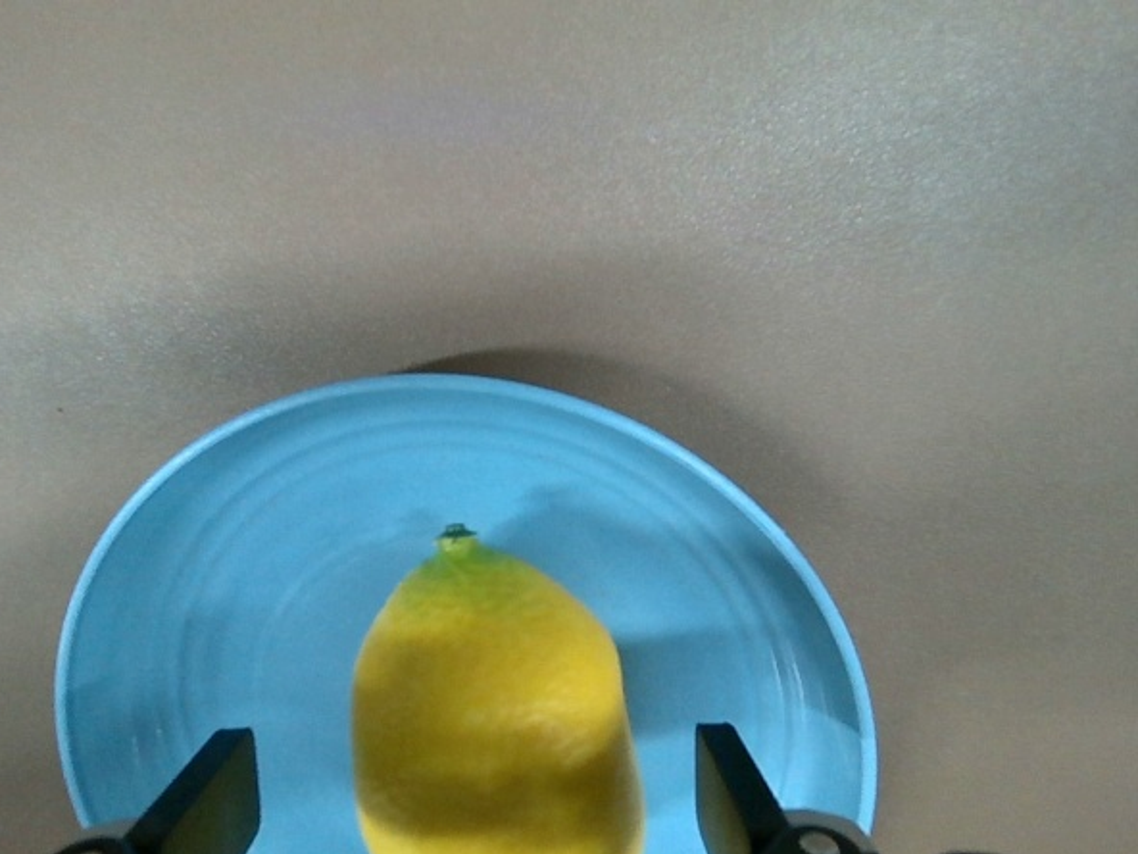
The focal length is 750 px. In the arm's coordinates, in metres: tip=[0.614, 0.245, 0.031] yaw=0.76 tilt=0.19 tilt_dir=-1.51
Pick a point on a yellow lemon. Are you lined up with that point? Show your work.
Yellow lemon: at (494, 741)
Spot straight below the gripper: (478, 735)
Offset right in the picture ≈ 0.008 m
Offset up in the picture ≈ 0.017 m
Picture right, in the arm's axes = (cos(yaw), sin(yaw)) = (cos(0.76), sin(0.76)) = (0.725, 0.689)
Picture up, in the arm's axes = (-sin(yaw), cos(yaw)) = (-0.689, 0.725)
Move = offset right · picture right + offset up · picture up = 0.008 · (0.725, 0.689) + 0.017 · (-0.689, 0.725) = (-0.006, 0.018) m
New position = tip + move = (0.614, 0.245) + (-0.006, 0.018) = (0.608, 0.263) m
Length of the move = √((-0.006)² + 0.018²) = 0.019 m
Lined up (within 0.02 m)? 0.019 < 0.02, so yes
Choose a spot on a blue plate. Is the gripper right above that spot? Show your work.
Blue plate: at (216, 576)
Spot straight below the gripper: (478, 735)
Offset right in the picture ≈ -0.071 m
Offset up in the picture ≈ 0.026 m
Picture right, in the arm's axes = (cos(yaw), sin(yaw)) = (cos(0.76), sin(0.76)) = (0.725, 0.689)
Picture up, in the arm's axes = (-sin(yaw), cos(yaw)) = (-0.689, 0.725)
Move = offset right · picture right + offset up · picture up = -0.071 · (0.725, 0.689) + 0.026 · (-0.689, 0.725) = (-0.069, -0.030) m
New position = tip + move = (0.614, 0.245) + (-0.069, -0.030) = (0.545, 0.215) m
Length of the move = √((-0.069)² + (-0.030)²) = 0.075 m
Lined up (within 0.02 m)? 0.075 ≥ 0.02, so no
